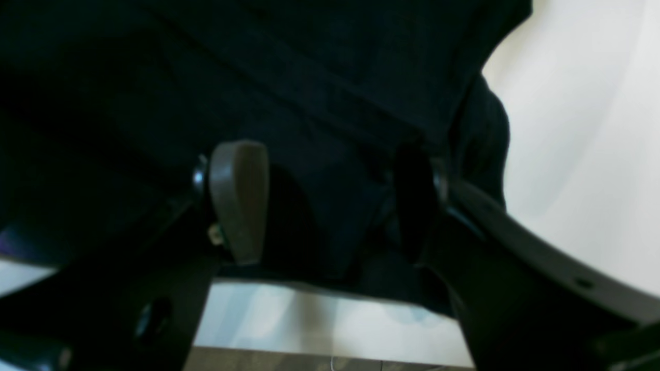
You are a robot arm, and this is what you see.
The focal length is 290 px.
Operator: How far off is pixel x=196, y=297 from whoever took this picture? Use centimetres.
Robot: 8.0cm.
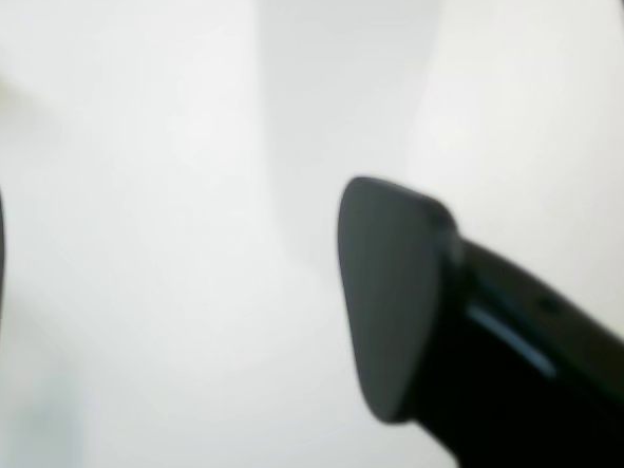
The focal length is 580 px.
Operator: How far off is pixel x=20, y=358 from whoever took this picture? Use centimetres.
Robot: 19.7cm.
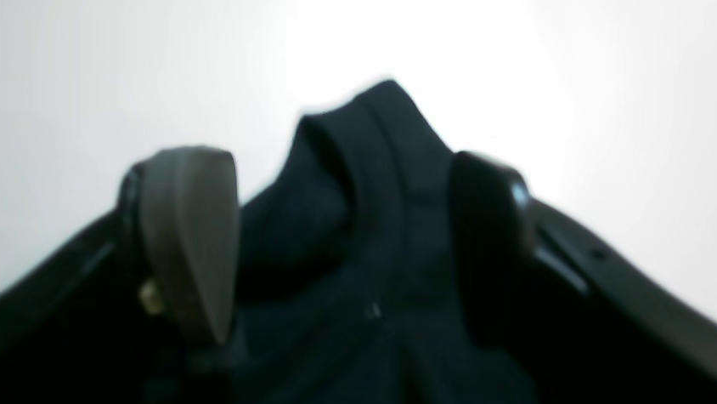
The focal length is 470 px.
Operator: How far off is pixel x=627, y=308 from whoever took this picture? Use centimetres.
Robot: 6.4cm.
